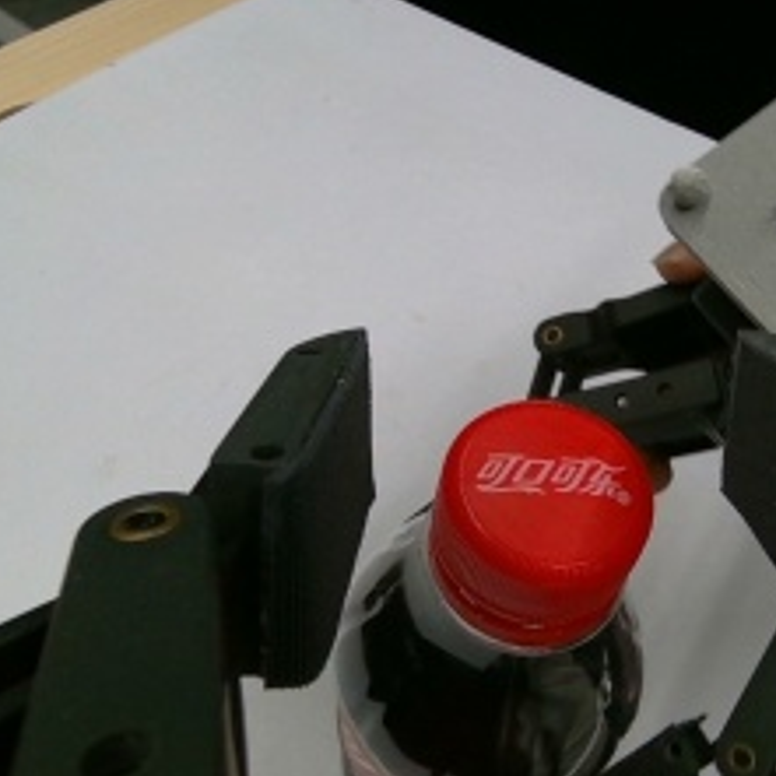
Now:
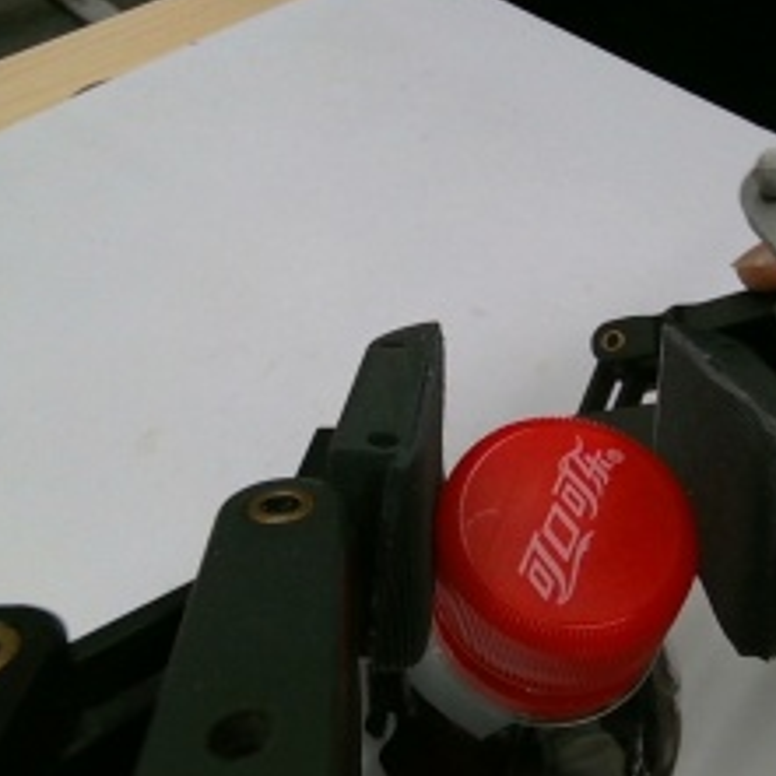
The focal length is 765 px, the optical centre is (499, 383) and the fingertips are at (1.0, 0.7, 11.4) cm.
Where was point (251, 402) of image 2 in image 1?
[205, 420]
